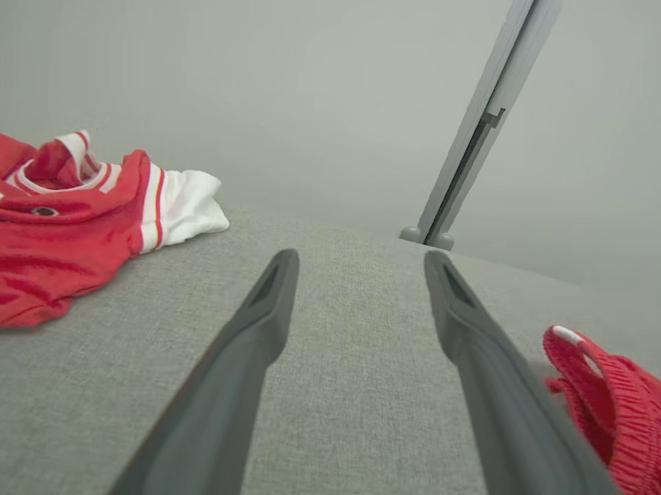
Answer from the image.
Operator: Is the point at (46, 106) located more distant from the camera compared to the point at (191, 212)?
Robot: yes
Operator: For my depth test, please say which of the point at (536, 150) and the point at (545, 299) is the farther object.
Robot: the point at (536, 150)
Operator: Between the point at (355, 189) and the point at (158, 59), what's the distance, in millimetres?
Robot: roughly 385 mm
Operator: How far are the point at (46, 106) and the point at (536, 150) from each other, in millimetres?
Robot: roughly 870 mm
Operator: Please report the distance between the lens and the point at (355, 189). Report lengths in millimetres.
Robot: roughly 644 mm
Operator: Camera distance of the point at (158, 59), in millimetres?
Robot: roughly 555 mm
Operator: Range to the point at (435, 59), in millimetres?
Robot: roughly 510 mm
